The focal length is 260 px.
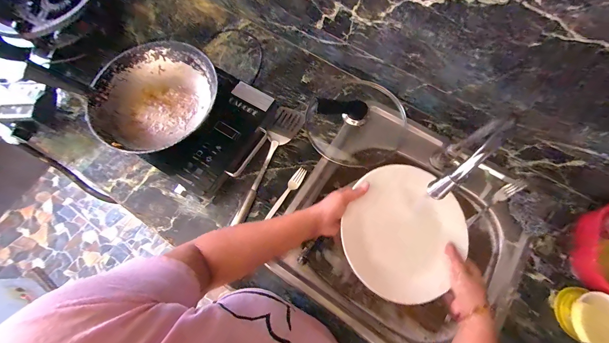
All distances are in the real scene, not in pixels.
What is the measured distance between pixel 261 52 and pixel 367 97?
0.322 metres

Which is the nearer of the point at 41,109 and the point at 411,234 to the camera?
the point at 411,234

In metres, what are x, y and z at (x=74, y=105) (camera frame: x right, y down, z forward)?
(-0.602, -0.172, 0.691)

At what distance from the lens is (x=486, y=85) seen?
1.668 ft

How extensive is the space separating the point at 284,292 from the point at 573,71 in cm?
62.8

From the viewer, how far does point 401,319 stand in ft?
1.775

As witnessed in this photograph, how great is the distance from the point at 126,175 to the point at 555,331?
0.969 m

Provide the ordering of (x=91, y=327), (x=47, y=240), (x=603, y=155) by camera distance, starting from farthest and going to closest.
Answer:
(x=47, y=240)
(x=603, y=155)
(x=91, y=327)

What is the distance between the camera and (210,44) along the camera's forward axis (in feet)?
2.522

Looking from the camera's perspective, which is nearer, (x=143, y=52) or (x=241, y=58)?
(x=143, y=52)

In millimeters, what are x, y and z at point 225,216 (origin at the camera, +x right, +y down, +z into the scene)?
(-180, 103, 600)

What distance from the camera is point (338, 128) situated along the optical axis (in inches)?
26.16

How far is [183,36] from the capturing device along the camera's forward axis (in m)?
0.781

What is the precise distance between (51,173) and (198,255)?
5.906 ft

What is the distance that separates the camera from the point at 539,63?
43.0 cm

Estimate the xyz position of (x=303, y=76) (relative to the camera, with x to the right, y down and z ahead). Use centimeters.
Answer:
(-0.1, -25.7, 71.6)

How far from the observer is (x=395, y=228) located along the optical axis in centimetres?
53.5

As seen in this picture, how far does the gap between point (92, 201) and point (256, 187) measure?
1368 mm

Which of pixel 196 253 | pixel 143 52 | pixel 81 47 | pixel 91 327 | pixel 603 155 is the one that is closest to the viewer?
pixel 91 327

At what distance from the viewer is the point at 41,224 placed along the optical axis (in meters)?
1.406

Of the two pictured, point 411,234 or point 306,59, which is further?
point 306,59

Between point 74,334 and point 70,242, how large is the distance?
1.658 meters

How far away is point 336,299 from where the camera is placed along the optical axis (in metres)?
0.554
